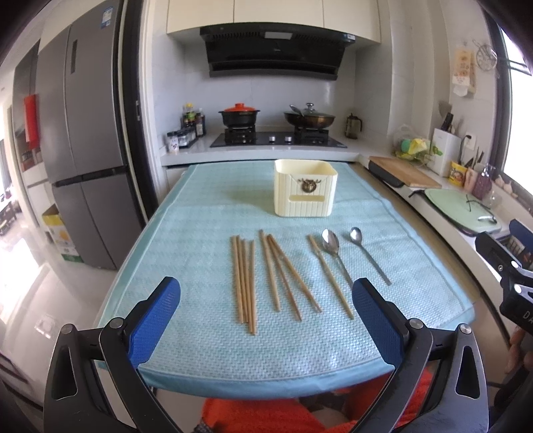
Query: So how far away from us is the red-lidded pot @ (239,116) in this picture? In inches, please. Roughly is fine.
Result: 41
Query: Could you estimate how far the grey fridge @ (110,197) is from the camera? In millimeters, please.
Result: 932
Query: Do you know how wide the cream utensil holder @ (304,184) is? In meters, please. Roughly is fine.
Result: 0.16
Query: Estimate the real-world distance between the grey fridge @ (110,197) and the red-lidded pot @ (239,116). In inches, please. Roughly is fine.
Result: 35
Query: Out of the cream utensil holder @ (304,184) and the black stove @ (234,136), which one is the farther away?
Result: black stove
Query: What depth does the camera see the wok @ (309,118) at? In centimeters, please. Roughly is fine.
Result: 102
